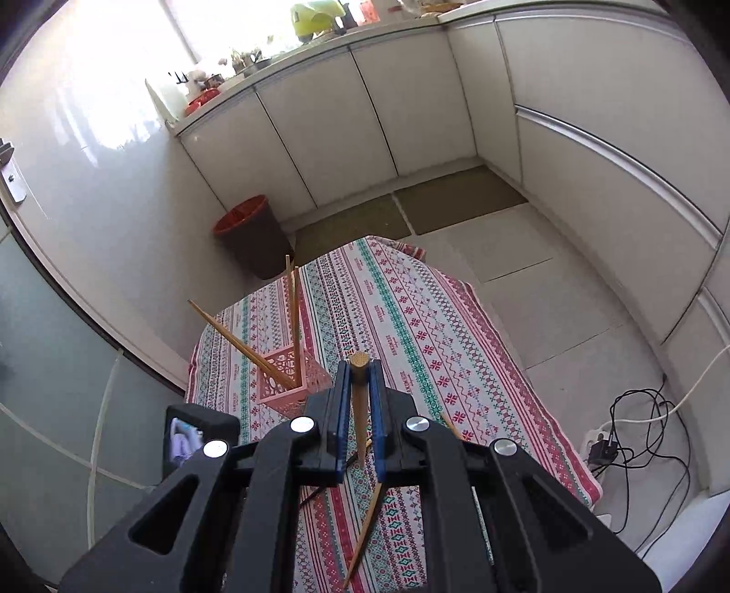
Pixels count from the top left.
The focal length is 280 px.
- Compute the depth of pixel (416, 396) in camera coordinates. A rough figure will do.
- 15 inches.
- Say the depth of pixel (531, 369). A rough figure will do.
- 22 inches.
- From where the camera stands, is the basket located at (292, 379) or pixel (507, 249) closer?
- The basket located at (292, 379).
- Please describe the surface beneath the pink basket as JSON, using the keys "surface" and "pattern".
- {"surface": "cloth", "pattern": "colourful geometric stripes"}
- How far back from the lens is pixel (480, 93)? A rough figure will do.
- 31 inches.
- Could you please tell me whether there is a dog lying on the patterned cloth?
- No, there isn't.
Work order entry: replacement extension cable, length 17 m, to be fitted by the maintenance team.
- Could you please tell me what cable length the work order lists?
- 17 m
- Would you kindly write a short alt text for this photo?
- A dark gripper holds a wooden stick above a patterned cloth, with more sticks and a pink basket nearby.
